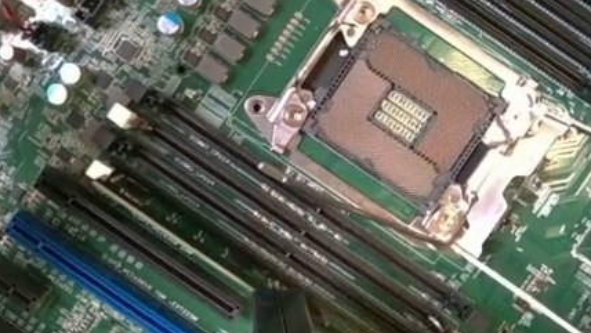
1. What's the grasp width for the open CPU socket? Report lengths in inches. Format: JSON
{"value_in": 2.4}
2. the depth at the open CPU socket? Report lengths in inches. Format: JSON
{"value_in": 8.2}
